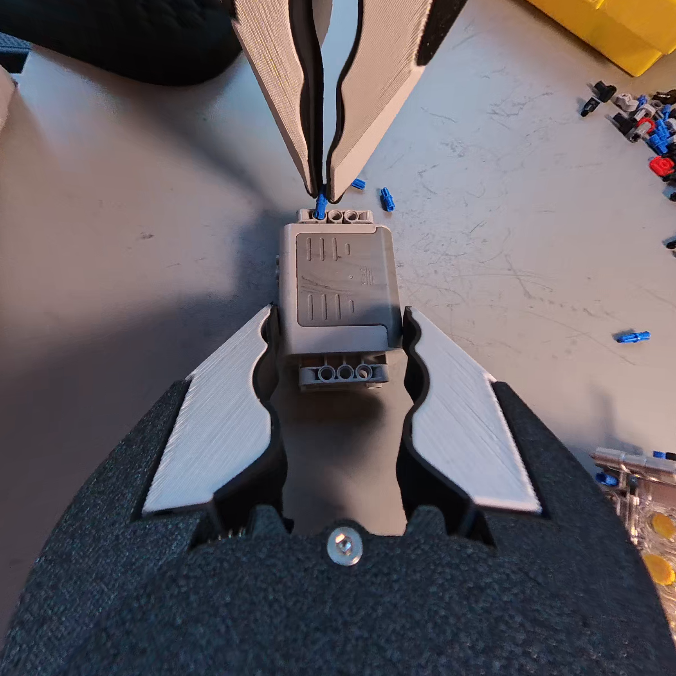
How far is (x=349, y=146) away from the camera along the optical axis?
0.12 m

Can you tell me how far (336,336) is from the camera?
0.443ft

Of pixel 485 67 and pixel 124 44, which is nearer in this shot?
pixel 124 44

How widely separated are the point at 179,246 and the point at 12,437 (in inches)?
4.57

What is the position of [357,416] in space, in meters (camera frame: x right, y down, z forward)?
(0.010, 0.039, 0.156)

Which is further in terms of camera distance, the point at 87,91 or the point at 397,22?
the point at 87,91

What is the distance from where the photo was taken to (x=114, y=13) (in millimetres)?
202

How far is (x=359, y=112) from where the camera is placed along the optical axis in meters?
0.11

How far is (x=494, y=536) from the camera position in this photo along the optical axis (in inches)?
2.19

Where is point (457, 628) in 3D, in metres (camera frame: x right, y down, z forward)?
(0.016, 0.040, 0.042)

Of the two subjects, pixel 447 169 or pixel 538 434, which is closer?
pixel 538 434

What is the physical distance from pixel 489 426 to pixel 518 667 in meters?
0.05

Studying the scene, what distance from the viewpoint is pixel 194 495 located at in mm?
63

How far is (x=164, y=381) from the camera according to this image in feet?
0.51

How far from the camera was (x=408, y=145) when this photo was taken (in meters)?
0.21

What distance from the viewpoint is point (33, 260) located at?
0.555 feet

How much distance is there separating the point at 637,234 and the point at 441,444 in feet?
0.78

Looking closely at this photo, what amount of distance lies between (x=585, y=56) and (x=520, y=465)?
1.180 ft

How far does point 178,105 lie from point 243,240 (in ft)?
0.36

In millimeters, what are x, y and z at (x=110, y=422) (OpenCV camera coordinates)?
(-105, 39, 148)

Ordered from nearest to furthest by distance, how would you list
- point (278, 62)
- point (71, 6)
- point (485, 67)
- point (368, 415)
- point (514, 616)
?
point (514, 616), point (278, 62), point (368, 415), point (71, 6), point (485, 67)

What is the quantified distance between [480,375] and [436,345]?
1.9 centimetres

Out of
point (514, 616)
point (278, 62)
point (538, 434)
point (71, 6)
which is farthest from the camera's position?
point (71, 6)
